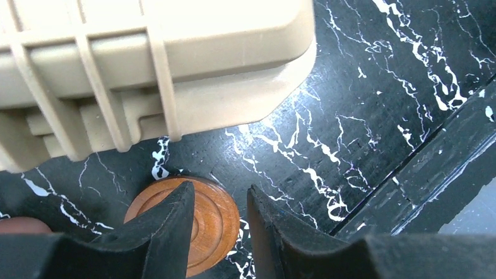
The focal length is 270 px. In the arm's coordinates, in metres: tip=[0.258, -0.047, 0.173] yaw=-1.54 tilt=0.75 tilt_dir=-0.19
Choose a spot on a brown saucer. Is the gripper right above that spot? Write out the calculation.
Brown saucer: at (216, 220)
Spot straight below the gripper: (191, 149)
Error right in the image: about 0.022 m
Error up in the image: about -0.071 m
Image right, in the arm's axes = (cos(yaw), sin(yaw)) = (cos(-1.54), sin(-1.54)) = (0.031, -1.000)
Image up, in the arm's axes = (-sin(yaw), cos(yaw)) = (1.000, 0.031)
Move = error right * image right + error up * image up = 0.022 * (0.031, -1.000) + (-0.071) * (1.000, 0.031) = (-0.070, -0.024) m
Goal = tip + move = (0.258, -0.047) + (-0.070, -0.024) = (0.188, -0.071) m
Length of the move = sqrt((-0.070)^2 + (-0.024)^2) = 0.074 m
Lined up (within 0.02 m)? 0.074 >= 0.02, so no
